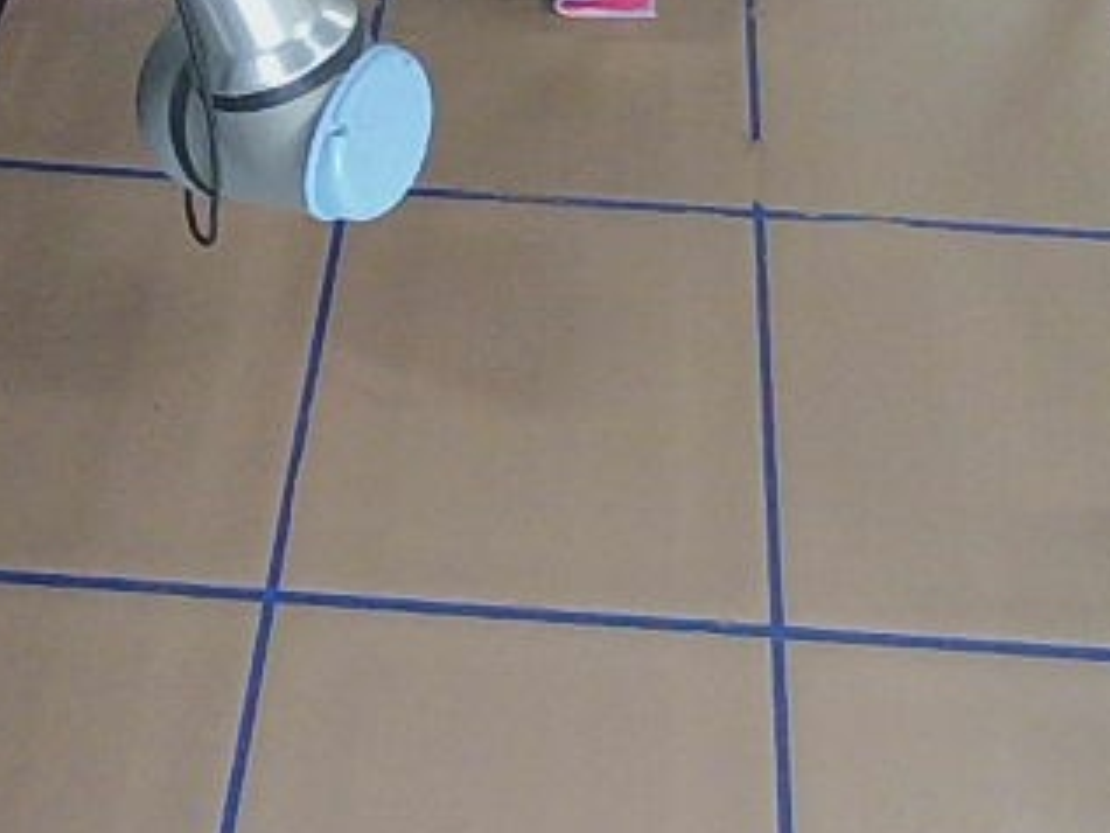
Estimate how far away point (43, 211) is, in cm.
123.3
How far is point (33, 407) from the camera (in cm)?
111.7
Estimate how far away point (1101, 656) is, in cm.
99.5
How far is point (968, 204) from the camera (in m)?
1.240
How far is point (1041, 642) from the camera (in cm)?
100.3
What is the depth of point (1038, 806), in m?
0.932
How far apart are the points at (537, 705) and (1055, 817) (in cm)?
37.9
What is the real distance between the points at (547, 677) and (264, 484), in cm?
28.3
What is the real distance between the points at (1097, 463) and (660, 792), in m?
0.464
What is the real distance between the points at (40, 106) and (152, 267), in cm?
24.0
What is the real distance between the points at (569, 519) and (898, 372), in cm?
32.2
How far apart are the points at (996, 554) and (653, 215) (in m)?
0.421
